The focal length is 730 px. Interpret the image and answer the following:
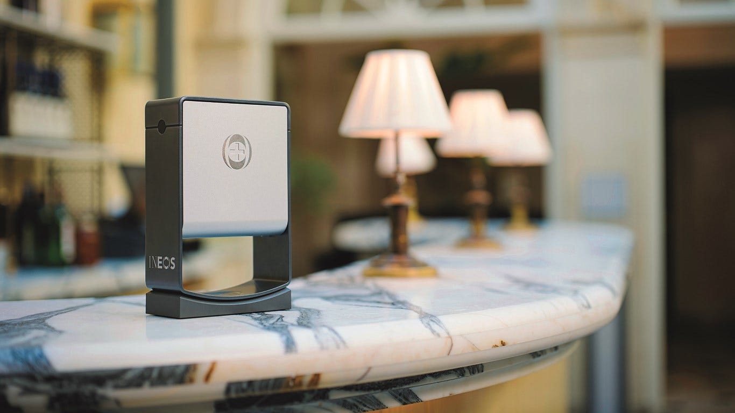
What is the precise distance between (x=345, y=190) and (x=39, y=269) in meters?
6.76

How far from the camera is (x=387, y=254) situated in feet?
5.24

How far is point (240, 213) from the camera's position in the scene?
3.20ft

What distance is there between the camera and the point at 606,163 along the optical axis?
462cm

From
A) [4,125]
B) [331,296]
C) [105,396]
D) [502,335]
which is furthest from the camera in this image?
[4,125]

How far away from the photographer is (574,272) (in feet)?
4.99

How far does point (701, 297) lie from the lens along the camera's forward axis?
6820mm

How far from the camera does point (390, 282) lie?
1.43 meters

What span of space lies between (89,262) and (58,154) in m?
0.51

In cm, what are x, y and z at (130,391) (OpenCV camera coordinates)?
(-24, 19, 73)

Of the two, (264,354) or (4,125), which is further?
(4,125)

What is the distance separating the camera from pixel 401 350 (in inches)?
33.1

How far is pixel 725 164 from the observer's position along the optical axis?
6.74m

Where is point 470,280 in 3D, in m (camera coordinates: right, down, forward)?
(0.20, 0.15, 1.43)

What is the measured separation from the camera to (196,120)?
943mm

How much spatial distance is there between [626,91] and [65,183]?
334 centimetres

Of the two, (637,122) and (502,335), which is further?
(637,122)

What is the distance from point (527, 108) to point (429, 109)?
7176 mm

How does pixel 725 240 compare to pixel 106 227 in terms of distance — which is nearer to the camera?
pixel 106 227

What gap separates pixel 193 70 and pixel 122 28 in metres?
1.24

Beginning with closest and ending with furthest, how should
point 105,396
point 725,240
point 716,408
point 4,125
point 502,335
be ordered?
point 105,396
point 502,335
point 4,125
point 716,408
point 725,240

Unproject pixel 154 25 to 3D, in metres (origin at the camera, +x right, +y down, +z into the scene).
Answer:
(-1.49, -1.26, 5.08)

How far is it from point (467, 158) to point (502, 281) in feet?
20.5
